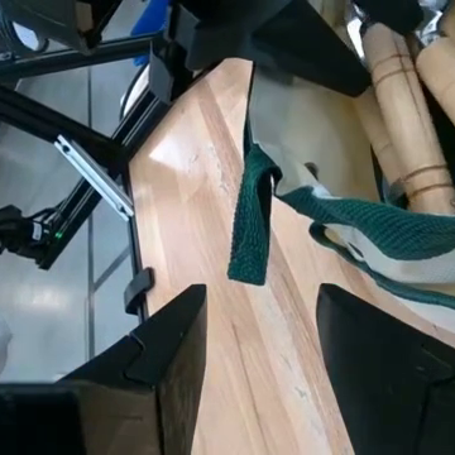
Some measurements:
(1) Give the straight-line distance between the green loop handle seen at (254, 216) and the tool tip. (Unit: inches) Format: JSON
Solution: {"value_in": 1.7}
